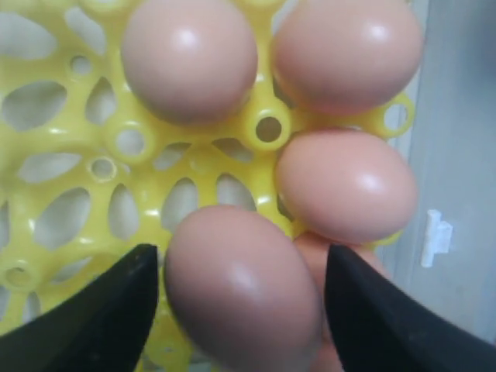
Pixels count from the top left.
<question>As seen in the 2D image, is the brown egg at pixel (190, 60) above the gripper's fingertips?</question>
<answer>Yes.</answer>
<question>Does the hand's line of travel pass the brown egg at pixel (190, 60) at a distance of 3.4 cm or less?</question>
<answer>No.</answer>
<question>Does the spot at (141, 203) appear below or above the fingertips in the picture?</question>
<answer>Above.</answer>
